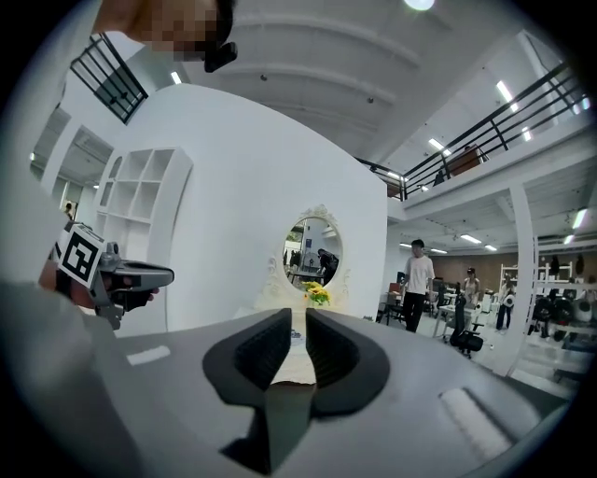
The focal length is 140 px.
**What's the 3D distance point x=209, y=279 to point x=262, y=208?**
722 millimetres

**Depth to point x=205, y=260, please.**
1030 millimetres

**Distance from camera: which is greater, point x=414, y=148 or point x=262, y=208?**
point x=414, y=148

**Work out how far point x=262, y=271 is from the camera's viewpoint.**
1052 millimetres

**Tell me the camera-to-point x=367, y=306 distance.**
1075 millimetres

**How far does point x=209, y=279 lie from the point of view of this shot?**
1018 millimetres

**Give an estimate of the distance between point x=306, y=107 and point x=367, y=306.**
5069 millimetres

